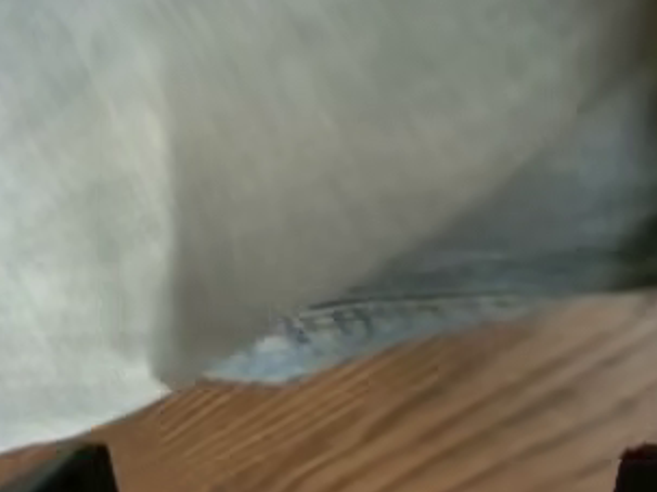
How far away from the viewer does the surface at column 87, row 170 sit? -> Approx. 16.3 centimetres
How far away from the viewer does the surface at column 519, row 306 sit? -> Approx. 14.3 centimetres
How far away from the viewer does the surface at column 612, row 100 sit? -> Approx. 11.3 centimetres
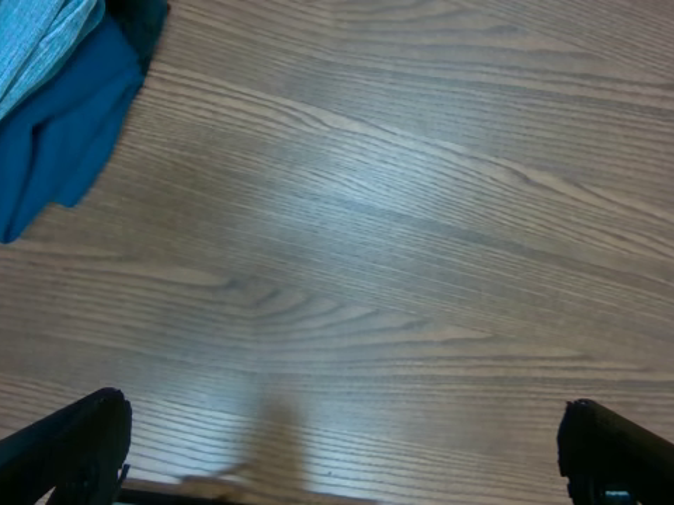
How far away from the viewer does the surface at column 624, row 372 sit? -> Approx. 46.4 centimetres
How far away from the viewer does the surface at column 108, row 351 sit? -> Approx. 39.5 centimetres
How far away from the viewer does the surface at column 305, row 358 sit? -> Approx. 41.8 centimetres
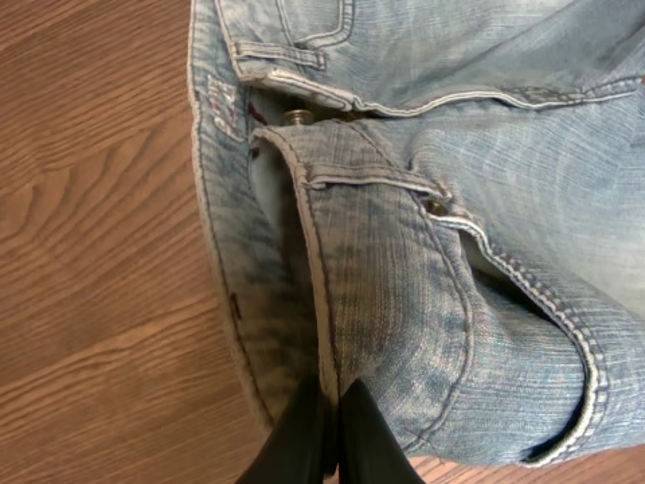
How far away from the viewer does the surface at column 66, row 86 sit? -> Approx. 30.5 centimetres
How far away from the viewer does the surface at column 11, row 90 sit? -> Approx. 30.6 centimetres
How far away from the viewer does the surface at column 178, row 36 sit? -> Approx. 30.1 centimetres
